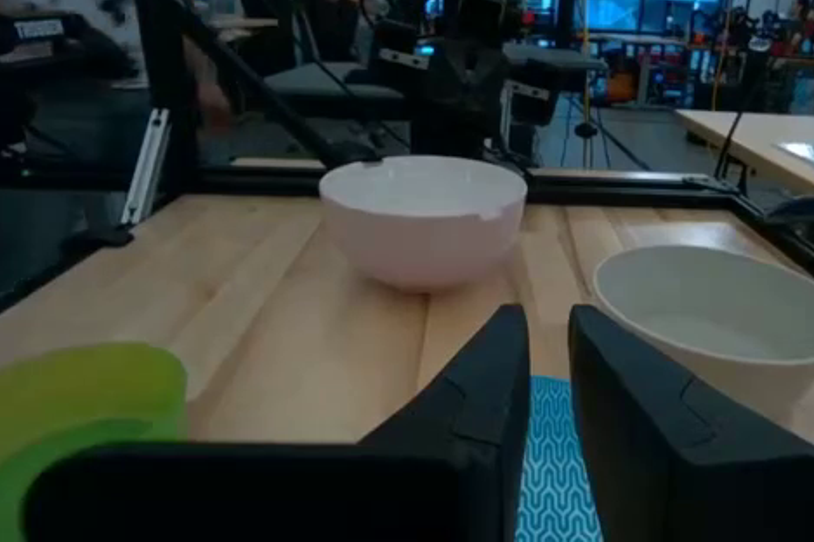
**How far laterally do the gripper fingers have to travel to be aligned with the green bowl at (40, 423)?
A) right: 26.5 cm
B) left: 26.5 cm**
B)

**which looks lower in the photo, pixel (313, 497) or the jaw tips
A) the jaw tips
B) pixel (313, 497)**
B)

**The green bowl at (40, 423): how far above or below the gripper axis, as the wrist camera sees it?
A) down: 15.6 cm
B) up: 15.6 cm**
A)

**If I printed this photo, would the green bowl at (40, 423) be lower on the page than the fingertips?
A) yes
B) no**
A)

